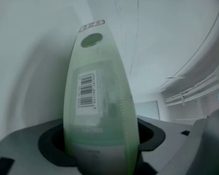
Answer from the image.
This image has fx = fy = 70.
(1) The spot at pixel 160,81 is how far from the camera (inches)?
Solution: Around 52.5 inches.
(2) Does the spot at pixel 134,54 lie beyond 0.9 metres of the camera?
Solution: nope
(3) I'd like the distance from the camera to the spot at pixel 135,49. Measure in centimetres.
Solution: I'd estimate 62.0 centimetres.
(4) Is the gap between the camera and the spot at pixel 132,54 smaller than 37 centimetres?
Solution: nope
